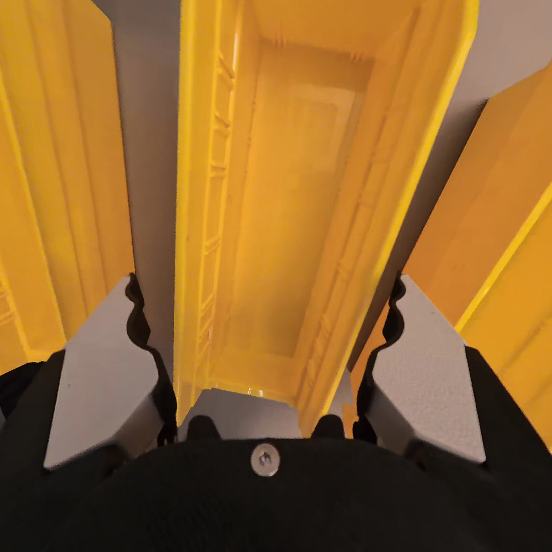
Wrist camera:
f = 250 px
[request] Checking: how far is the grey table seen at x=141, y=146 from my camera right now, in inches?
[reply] 8.2 inches.
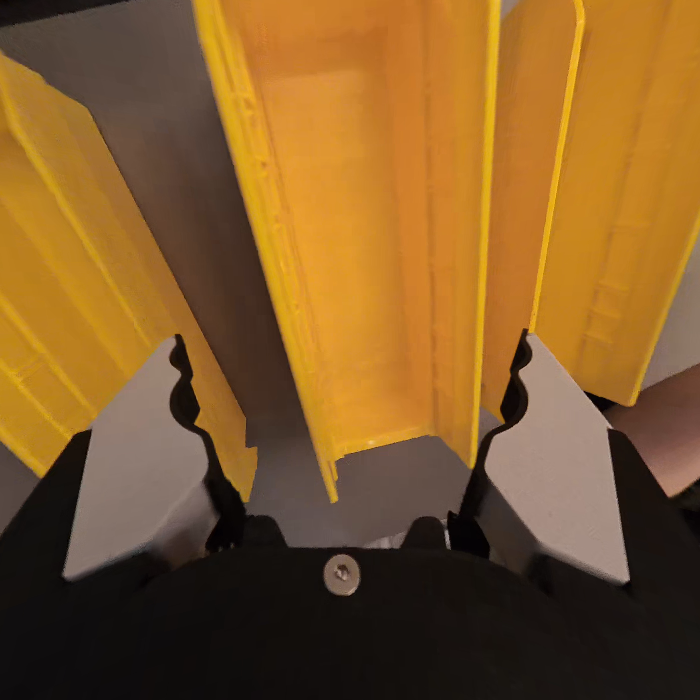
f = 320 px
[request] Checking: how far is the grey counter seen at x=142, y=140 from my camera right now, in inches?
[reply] 8.6 inches.
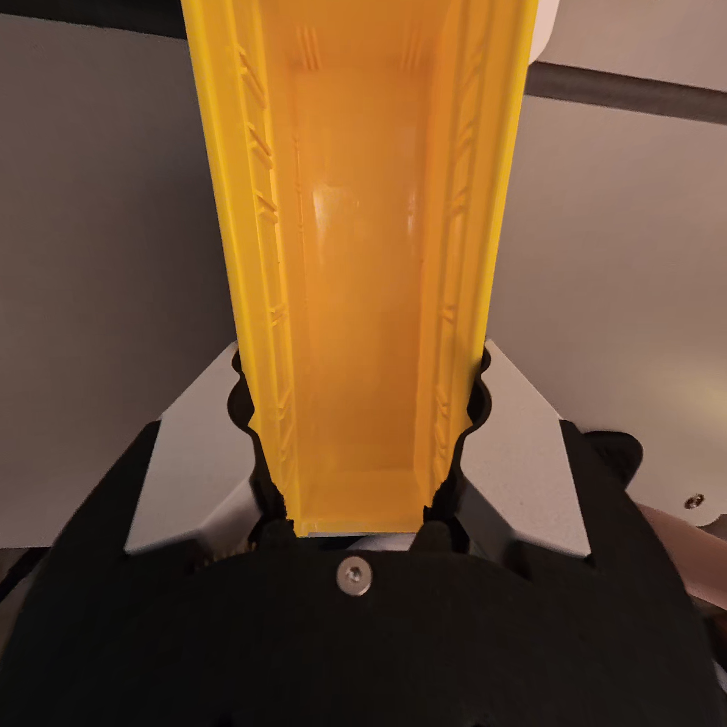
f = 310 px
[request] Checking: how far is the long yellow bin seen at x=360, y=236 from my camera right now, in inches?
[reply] 7.6 inches.
